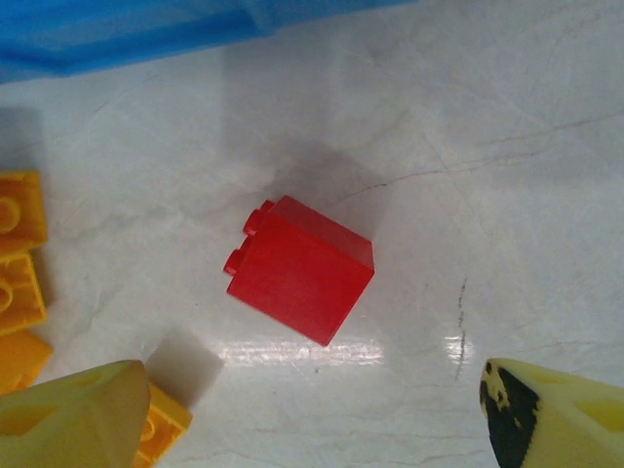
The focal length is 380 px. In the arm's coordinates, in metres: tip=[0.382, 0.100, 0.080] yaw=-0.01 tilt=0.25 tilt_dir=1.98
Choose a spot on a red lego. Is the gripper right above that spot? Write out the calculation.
Red lego: pixel (302, 268)
Spot straight below the gripper: (323, 319)
Error right in the image ≈ -0.006 m
Error up in the image ≈ 0.017 m
Image right, in the arm's axes = (cos(yaw), sin(yaw)) = (cos(-0.01), sin(-0.01)) = (1.000, -0.010)
Image up, in the arm's axes = (-sin(yaw), cos(yaw)) = (0.010, 1.000)
Move = error right × image right + error up × image up = -0.006 × (1.000, -0.010) + 0.017 × (0.010, 1.000) = (-0.006, 0.017) m
Goal = tip + move = (0.382, 0.100) + (-0.006, 0.017) = (0.376, 0.117) m
Distance to move = √((-0.006)² + 0.017²) = 0.018 m
Lined up (within 0.02 m)? 0.018 < 0.02, so yes
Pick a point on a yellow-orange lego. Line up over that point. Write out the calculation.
Yellow-orange lego: pixel (22, 219)
Spot straight below the gripper: (323, 319)
Error right in the image ≈ -0.126 m
Error up in the image ≈ 0.027 m
Image right, in the arm's axes = (cos(yaw), sin(yaw)) = (cos(-0.01), sin(-0.01)) = (1.000, -0.010)
Image up, in the arm's axes = (-sin(yaw), cos(yaw)) = (0.010, 1.000)
Move = error right × image right + error up × image up = -0.126 × (1.000, -0.010) + 0.027 × (0.010, 1.000) = (-0.126, 0.028) m
Goal = tip + move = (0.382, 0.100) + (-0.126, 0.028) = (0.256, 0.128) m
Distance to move = √((-0.126)² + 0.028²) = 0.129 m
Already lined up (within 0.02 m)? 0.129 ≥ 0.02, so no
